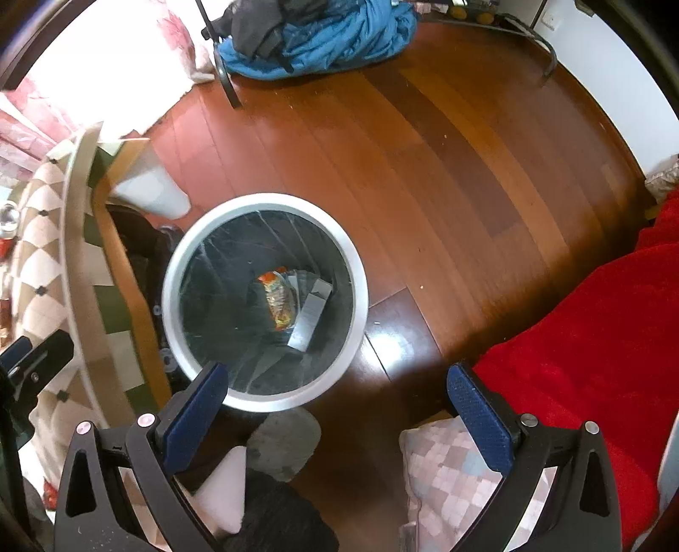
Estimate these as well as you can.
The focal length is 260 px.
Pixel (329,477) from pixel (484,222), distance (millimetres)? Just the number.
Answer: 687
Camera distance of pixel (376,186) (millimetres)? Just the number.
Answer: 552
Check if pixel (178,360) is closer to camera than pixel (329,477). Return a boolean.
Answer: true
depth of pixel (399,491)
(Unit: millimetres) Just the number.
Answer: 472
